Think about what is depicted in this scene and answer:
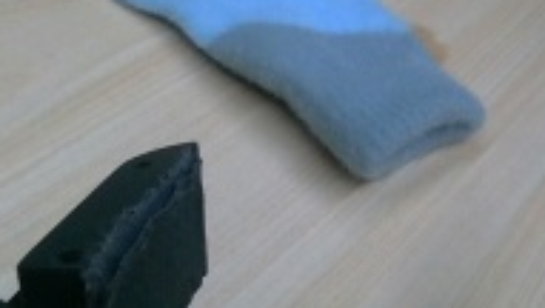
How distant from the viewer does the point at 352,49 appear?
0.193m

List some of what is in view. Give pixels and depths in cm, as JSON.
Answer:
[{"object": "plain glove", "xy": [295, 38], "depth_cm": 19.1}]

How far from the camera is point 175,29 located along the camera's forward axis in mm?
210

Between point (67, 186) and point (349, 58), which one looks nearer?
point (67, 186)

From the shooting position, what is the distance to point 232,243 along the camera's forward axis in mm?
160

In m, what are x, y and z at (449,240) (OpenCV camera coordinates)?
(0.050, 0.024, 0.169)

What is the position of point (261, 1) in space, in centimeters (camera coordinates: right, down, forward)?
(-0.3, -5.1, 20.8)

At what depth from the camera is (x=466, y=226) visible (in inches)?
6.81

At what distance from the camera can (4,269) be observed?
14.8 cm

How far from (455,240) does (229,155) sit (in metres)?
0.068

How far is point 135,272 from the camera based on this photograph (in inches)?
2.94

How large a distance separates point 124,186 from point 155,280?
13mm

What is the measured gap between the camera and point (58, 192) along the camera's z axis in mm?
163

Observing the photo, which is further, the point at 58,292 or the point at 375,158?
the point at 375,158

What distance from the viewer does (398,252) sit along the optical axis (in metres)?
0.164

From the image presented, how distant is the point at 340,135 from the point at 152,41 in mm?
73

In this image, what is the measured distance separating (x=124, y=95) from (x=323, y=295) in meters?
0.083

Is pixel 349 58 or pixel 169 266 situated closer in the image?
pixel 169 266
